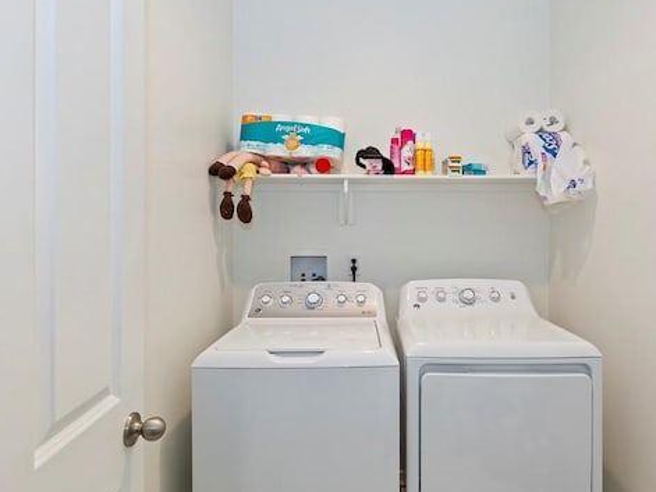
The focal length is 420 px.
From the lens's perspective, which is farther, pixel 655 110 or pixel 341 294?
pixel 341 294

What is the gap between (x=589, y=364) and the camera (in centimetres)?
124

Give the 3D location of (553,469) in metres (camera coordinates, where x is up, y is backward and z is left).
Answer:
(-0.68, -1.24, -0.69)

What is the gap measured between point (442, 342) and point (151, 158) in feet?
3.41

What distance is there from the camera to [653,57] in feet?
4.09

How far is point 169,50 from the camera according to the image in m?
1.38

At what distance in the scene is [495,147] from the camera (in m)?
2.02

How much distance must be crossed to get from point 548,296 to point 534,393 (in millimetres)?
932

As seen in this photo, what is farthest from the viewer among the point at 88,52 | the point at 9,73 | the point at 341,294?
the point at 341,294

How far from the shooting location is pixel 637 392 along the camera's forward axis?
4.50 ft

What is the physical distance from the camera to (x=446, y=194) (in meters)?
2.03

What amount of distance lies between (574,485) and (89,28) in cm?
166

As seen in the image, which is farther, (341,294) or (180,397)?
(341,294)

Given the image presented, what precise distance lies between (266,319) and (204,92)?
3.06 feet

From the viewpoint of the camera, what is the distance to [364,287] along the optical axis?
1.84 metres

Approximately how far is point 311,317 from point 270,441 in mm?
574

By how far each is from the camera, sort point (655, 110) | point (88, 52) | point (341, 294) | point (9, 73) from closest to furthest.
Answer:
point (9, 73) → point (88, 52) → point (655, 110) → point (341, 294)

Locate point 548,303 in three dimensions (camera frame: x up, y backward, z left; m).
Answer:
(-0.28, -2.02, -1.10)

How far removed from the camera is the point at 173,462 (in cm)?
150

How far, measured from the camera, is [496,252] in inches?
79.9

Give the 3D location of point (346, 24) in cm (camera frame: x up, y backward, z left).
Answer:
(108, -205, -9)

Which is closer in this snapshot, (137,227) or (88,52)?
(88,52)

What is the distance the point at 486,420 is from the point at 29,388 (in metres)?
1.15
